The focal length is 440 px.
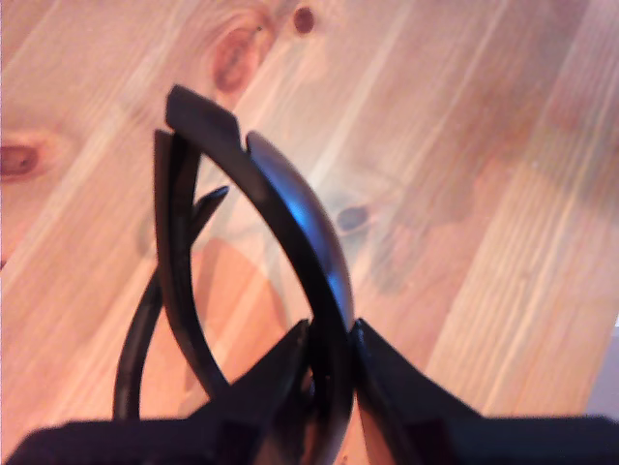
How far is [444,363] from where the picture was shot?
0.21 meters

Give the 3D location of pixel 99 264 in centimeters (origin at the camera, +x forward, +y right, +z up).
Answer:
(19.1, -9.5, -1.2)

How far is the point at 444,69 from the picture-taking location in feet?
0.76

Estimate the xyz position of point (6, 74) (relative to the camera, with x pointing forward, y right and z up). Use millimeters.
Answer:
(193, -137, 72)

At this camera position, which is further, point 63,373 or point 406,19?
point 406,19

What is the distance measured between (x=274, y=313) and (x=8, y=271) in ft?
0.37

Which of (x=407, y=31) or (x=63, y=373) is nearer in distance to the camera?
(x=63, y=373)

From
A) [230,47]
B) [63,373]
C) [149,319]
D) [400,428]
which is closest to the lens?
[400,428]

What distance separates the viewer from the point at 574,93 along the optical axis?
0.24 m

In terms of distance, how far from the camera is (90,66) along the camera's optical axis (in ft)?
0.66

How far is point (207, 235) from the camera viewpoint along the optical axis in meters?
0.20

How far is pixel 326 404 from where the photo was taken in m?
0.11

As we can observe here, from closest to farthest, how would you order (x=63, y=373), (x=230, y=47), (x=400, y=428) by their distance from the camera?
(x=400, y=428) < (x=63, y=373) < (x=230, y=47)

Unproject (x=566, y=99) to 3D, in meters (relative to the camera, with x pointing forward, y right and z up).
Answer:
(0.243, 0.138, 0.076)

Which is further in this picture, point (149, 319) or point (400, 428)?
point (149, 319)

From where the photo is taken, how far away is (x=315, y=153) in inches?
8.45

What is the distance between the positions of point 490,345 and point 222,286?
0.13 meters

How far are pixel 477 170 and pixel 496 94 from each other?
0.145ft

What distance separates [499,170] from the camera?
0.758 ft

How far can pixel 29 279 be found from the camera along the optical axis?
186mm

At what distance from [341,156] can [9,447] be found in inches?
7.54

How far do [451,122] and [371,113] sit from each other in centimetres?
4.3

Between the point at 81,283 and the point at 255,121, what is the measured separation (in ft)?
0.35
